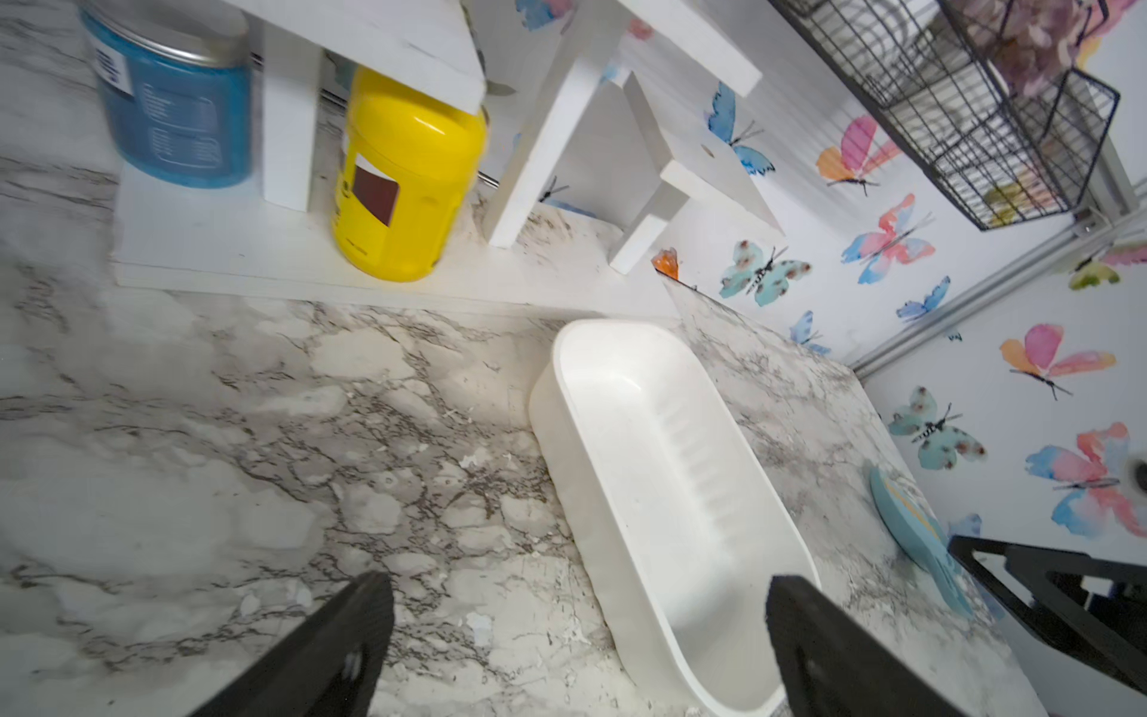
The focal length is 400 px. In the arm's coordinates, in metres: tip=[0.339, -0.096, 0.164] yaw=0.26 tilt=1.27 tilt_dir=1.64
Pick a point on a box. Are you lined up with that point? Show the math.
Box: at (545, 435)
Going straight down, the gripper lands at: (408, 680)
Error right in the picture ≈ 0.050 m
Error up in the picture ≈ 0.131 m
Picture right, in the arm's axes = (cos(yaw), sin(yaw)) = (cos(0.26), sin(0.26)) = (0.966, 0.257)
Picture up, in the arm's axes = (-sin(yaw), cos(yaw)) = (-0.257, 0.966)
Move = error right × picture right + error up × picture up = 0.050 × (0.966, 0.257) + 0.131 × (-0.257, 0.966) = (0.015, 0.139) m
Goal = tip + move = (0.339, -0.096) + (0.015, 0.139) = (0.354, 0.043) m
Length of the move = √(0.015² + 0.139²) = 0.140 m
Lined up (within 0.02 m)? 0.140 ≥ 0.02, so no
